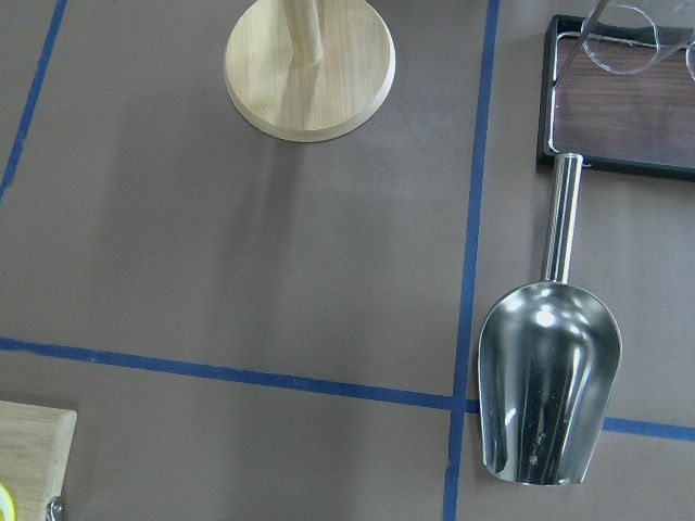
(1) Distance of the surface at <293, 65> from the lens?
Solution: Roughly 17.2 in.
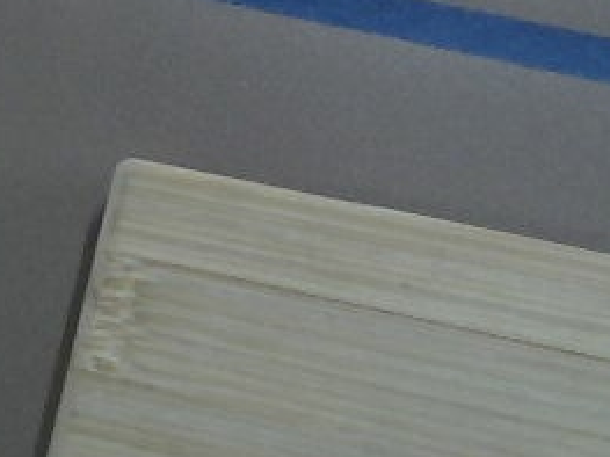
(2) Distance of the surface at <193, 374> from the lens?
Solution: Roughly 7.9 in.
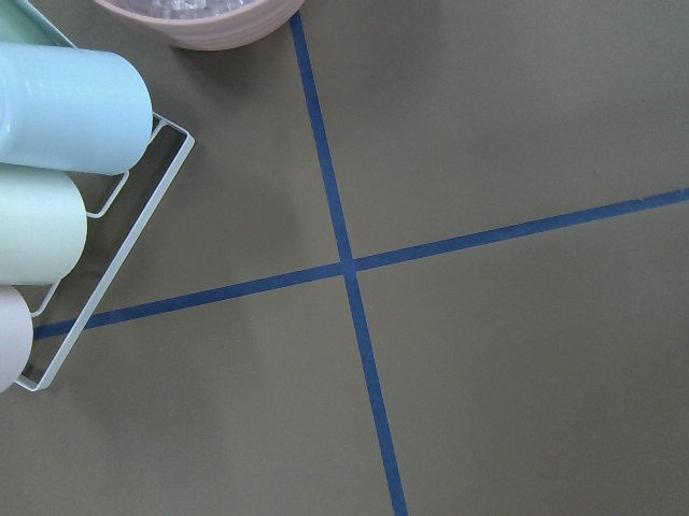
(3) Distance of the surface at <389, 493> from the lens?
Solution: Roughly 14.7 in.
